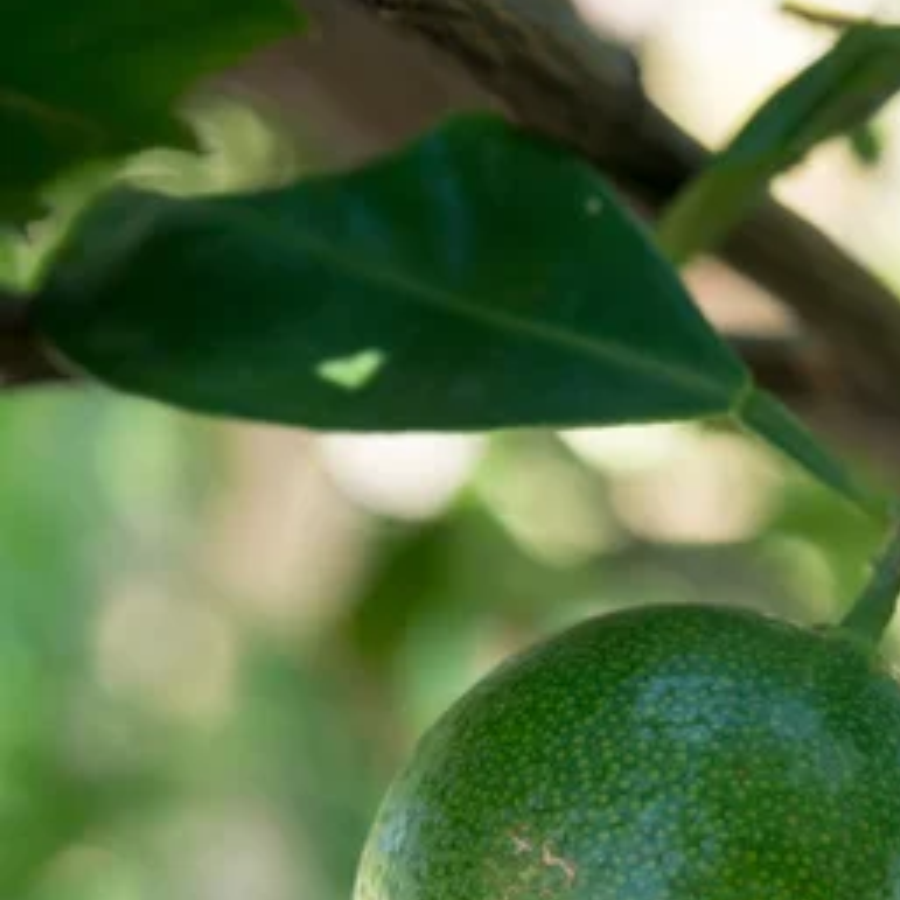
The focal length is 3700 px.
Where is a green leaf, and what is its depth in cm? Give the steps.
Location: (390, 299)
Edges: (47, 285), (698, 313)
Size in the image = sqrt((698 - 47)**2 + (313 - 285)**2) = 652 px
True size ~ 6.2 cm
Distance from the camera = focal length * true size / size in the image = 3700 * 6.2 / 652 = 35.2 cm
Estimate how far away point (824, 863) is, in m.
0.295
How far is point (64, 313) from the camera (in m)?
0.358
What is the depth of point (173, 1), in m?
0.344
